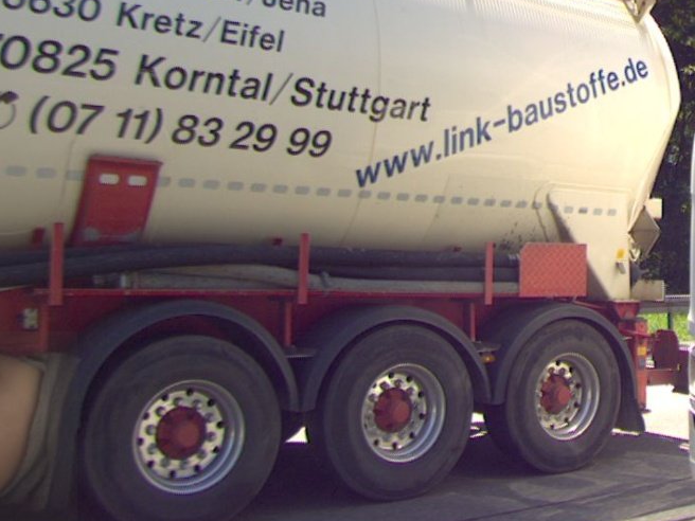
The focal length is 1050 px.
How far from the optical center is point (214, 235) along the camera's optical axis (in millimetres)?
6322

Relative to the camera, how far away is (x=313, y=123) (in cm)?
634

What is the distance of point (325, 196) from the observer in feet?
21.6

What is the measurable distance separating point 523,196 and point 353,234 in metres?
1.23

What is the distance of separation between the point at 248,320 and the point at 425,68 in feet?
6.05

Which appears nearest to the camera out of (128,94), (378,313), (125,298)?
(128,94)

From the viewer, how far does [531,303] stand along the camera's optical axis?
771 cm

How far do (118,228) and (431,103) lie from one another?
194cm

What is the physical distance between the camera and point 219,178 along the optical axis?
5.87m

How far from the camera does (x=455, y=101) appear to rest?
659cm

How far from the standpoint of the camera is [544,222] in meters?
7.46

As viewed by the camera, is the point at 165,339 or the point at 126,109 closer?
the point at 126,109

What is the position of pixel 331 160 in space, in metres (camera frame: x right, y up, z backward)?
(-0.08, 0.58, -6.48)

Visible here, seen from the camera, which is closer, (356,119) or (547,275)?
(356,119)

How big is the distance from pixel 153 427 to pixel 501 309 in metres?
2.53

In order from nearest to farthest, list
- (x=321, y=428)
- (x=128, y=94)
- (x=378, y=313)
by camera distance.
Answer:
(x=128, y=94), (x=378, y=313), (x=321, y=428)

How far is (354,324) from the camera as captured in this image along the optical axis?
22.2 ft

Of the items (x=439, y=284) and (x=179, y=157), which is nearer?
(x=179, y=157)

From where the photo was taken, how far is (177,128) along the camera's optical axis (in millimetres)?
6002

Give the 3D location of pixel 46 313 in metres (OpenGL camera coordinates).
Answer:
(-1.57, -0.28, -6.21)

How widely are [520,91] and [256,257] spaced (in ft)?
6.95

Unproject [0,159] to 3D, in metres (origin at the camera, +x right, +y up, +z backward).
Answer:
(-1.63, 0.47, -5.65)

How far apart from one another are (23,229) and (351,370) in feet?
6.16
